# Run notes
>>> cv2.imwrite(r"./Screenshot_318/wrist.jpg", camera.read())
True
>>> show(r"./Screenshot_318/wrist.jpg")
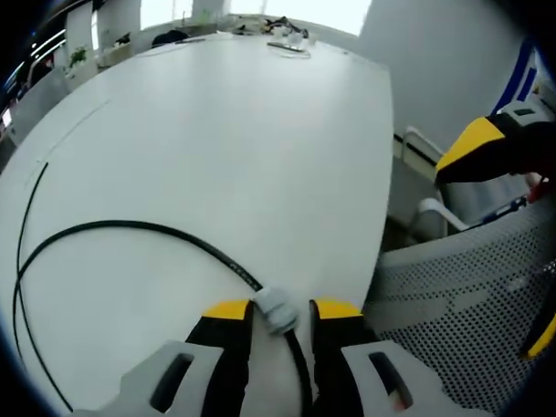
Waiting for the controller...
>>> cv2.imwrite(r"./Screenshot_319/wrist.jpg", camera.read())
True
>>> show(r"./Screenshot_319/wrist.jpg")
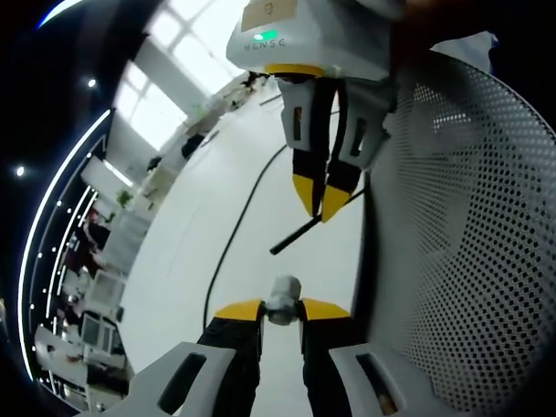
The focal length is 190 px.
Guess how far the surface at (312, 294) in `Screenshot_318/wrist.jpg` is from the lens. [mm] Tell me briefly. It's about 134 mm away.
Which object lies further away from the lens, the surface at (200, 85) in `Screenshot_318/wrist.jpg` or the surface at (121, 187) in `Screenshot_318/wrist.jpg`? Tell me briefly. the surface at (200, 85) in `Screenshot_318/wrist.jpg`
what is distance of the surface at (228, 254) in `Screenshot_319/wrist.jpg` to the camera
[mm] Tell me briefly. Maybe 418 mm.
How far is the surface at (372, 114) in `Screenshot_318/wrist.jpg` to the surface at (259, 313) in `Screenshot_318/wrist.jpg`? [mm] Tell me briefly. They're about 404 mm apart.
